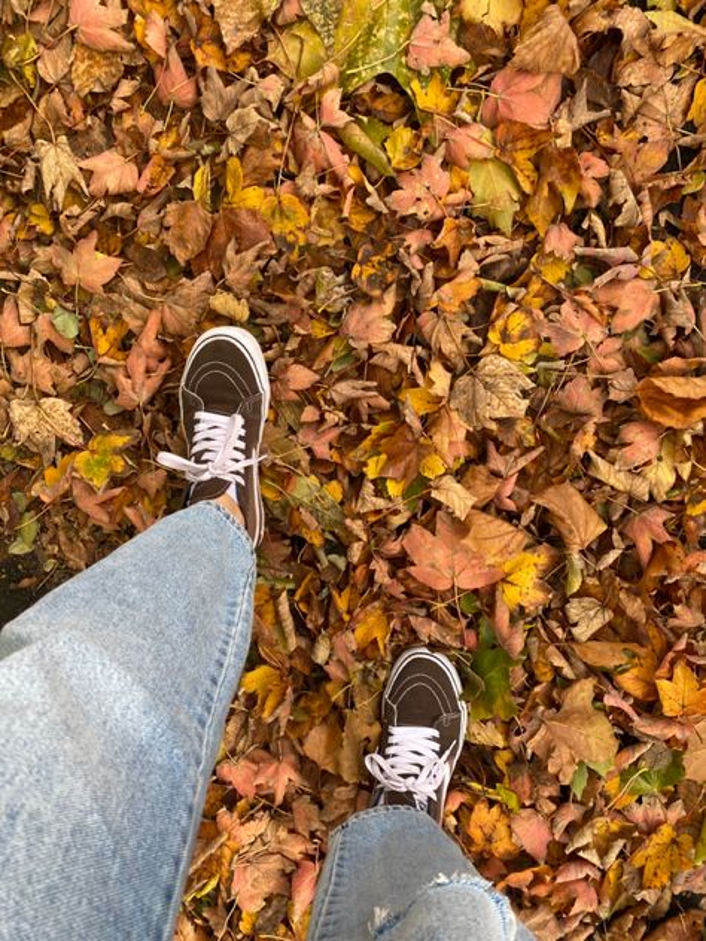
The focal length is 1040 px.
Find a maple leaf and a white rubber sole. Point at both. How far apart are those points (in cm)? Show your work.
Maple leaf: pixel (577, 734), depth ≈ 116.7 cm
White rubber sole: pixel (259, 377), depth ≈ 118.9 cm
Gap in the image plane ≈ 54.1 cm
Depth gap = 118.9 - 116.7 = 2.2 cm
Distance = √(gap in the image plane² + depth gap²) = √(54.1² + 2.2²) = 54.1 cm
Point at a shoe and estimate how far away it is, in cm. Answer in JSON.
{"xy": [224, 422], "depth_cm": 119.9}
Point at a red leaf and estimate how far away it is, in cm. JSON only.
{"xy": [447, 557], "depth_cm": 116.3}
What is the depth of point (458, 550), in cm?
116.3
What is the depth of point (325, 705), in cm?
121.5
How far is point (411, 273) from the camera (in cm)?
114.5
